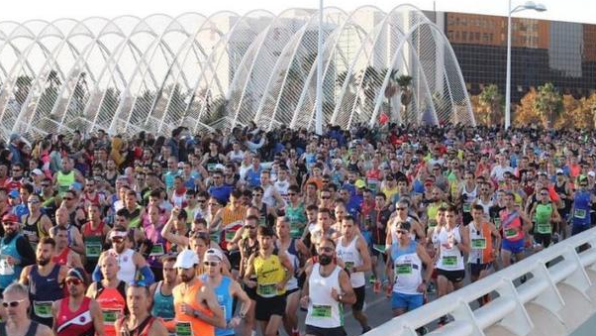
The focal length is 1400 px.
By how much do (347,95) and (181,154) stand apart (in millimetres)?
34032

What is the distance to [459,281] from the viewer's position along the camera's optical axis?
14947 mm

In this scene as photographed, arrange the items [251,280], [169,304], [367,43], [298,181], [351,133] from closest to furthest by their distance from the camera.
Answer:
[169,304] < [251,280] < [298,181] < [351,133] < [367,43]

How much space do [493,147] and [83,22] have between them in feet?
102

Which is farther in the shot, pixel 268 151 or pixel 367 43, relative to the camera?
pixel 367 43

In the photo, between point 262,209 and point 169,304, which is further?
point 262,209

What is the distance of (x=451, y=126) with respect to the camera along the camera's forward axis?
195ft

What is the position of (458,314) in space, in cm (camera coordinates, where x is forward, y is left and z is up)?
(900, -104, -94)

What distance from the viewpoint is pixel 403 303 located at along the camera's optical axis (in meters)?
12.9

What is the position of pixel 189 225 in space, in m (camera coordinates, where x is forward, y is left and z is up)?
(16.37, 1.27, -0.67)

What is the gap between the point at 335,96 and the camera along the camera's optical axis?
6502cm

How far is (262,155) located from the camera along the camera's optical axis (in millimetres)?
31703

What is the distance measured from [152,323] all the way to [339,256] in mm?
4665

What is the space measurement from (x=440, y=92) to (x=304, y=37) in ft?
23.5

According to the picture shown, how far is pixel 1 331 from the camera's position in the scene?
26.4ft

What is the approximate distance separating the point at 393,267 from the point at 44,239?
4081 mm

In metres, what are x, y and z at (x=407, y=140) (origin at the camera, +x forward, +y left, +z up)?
(42.29, -3.31, 0.84)

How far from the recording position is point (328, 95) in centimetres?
6522

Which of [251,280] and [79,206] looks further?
[79,206]

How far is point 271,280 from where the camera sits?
1238 cm

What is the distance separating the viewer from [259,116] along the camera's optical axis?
63.3m

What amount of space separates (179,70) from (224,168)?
145ft

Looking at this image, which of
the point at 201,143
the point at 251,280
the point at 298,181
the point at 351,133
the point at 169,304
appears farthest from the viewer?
the point at 351,133
